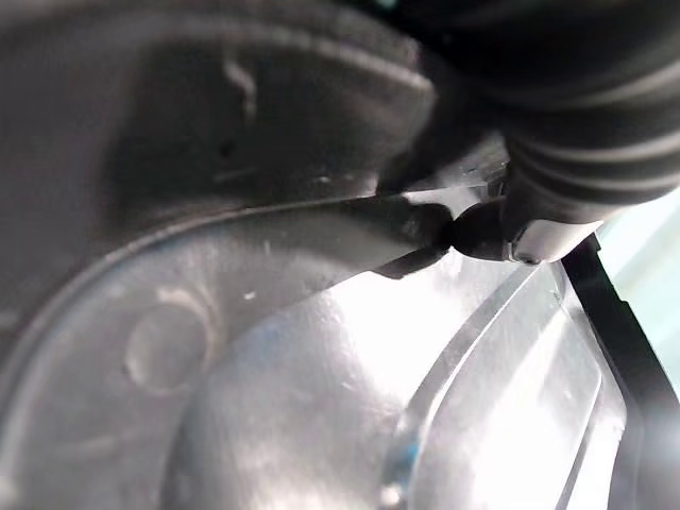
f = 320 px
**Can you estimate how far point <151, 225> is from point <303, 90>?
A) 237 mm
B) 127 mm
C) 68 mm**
C

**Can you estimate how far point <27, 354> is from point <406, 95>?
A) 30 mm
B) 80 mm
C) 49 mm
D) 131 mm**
D

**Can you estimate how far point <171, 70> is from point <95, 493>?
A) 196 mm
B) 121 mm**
B

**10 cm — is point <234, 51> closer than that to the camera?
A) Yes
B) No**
A

